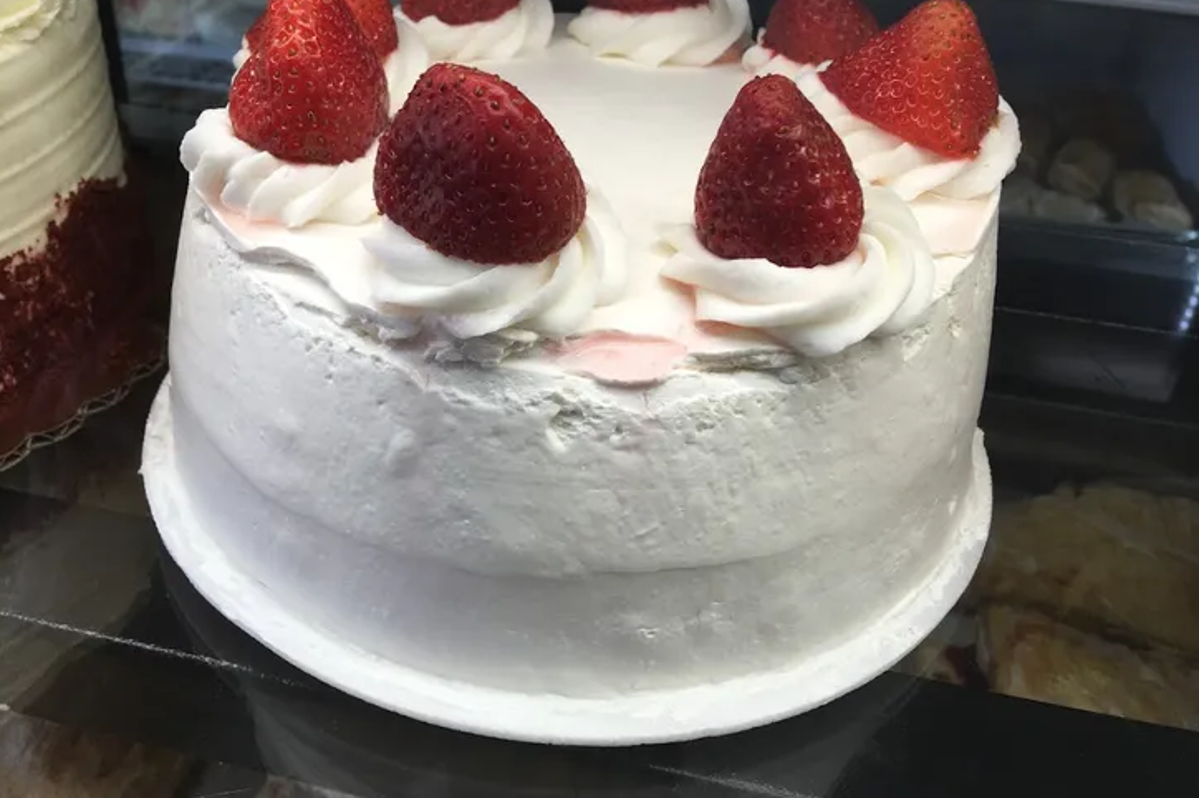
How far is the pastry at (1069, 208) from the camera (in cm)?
49.8
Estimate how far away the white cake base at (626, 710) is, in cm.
31.9
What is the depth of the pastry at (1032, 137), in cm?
49.1
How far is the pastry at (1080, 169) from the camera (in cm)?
49.3
